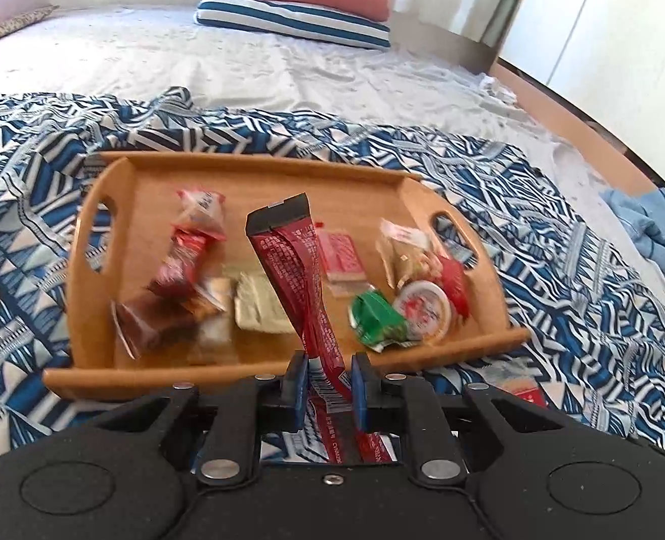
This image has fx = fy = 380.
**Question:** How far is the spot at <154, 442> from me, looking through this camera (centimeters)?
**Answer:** Approximately 6.4cm.

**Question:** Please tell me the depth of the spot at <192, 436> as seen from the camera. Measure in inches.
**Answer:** Approximately 3.2in.

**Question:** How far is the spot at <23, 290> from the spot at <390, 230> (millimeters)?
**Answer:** Approximately 327mm.

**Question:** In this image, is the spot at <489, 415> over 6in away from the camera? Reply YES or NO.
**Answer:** NO.

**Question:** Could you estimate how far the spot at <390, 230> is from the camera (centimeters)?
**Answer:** Approximately 35.6cm.

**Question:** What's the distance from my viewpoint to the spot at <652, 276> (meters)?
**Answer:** Approximately 0.524m.

